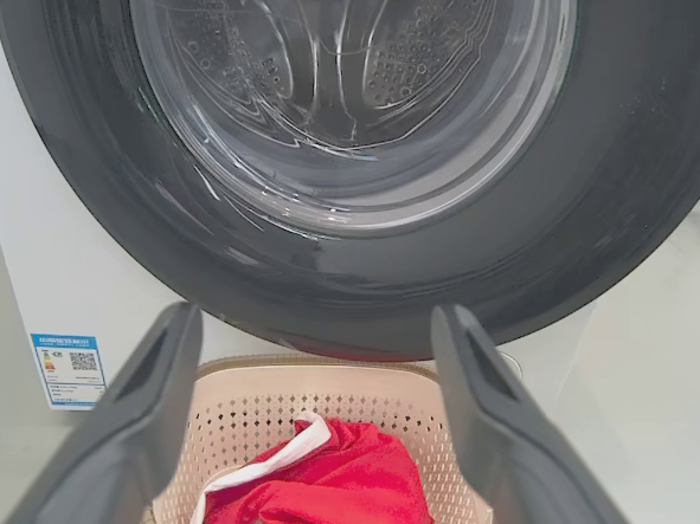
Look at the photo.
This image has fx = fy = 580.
For this image, is the camera closer to the spot at (673, 472) or not, when compared with the spot at (282, 40)? No
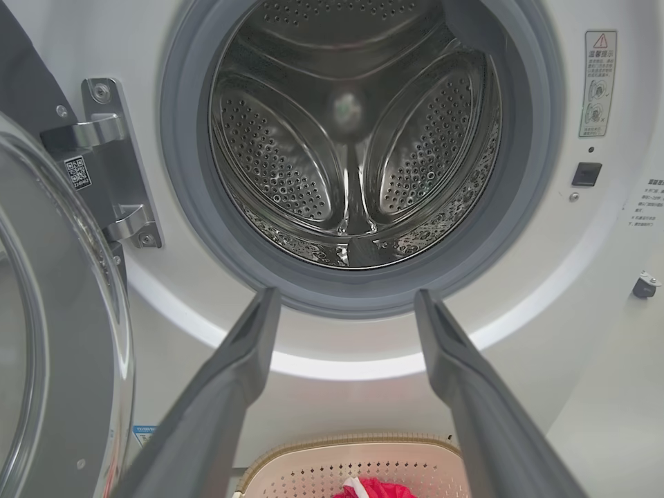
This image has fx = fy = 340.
For this image, is the camera closer to the spot at (507, 158) or not, when compared with the spot at (525, 81)? No
